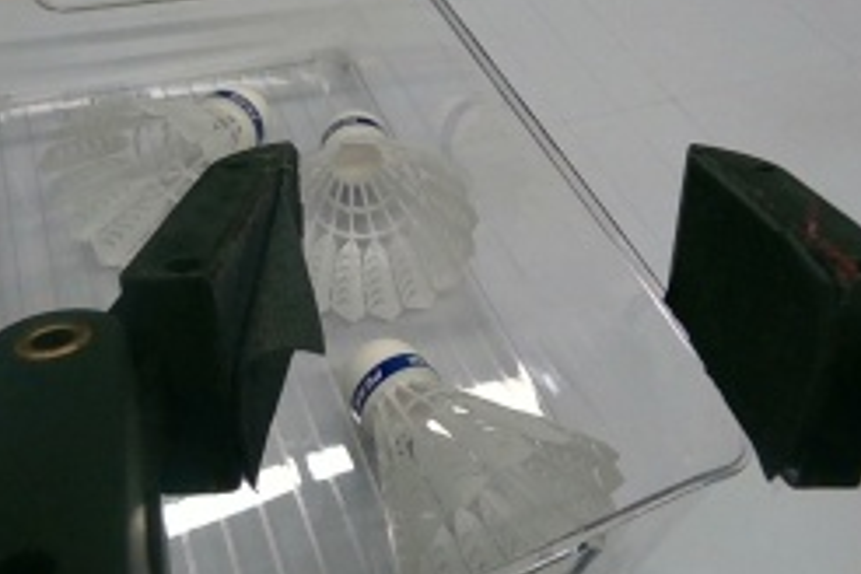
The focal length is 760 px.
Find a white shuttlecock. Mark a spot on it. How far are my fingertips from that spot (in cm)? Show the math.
Where the fingertips would meet: pixel (486, 219), depth: about 10.8 cm
White shuttlecock: pixel (386, 208), depth: about 26.9 cm
Forward = object depth - fingertip depth = 26.9 - 10.8 = 16.1 cm
Right of the fingertips: about -2.8 cm
Down from the fingertips: about -1.1 cm
Total distance = sqrt(forward^2 + right^2 + down^2) = sqrt(16.1^2 + (-2.8)^2 + (-1.1)^2) = 16.4 cm
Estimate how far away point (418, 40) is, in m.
0.269
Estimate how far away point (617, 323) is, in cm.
19.9
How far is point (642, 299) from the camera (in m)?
0.181
